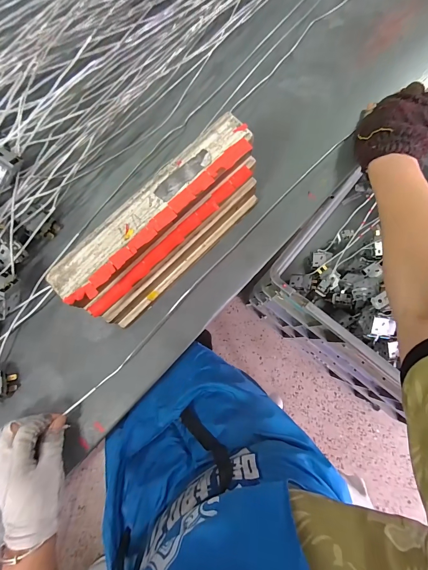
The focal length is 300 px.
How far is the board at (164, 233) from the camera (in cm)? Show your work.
Opposite edges: (66, 303), (252, 132)
True size ≈ 29.9 cm
Apparent size = √((252 - 66)² + (303 - 132)²) = 253 px
Depth = focal length × true size / apparent size = 300 × 29.9 / 253 = 35.5 cm
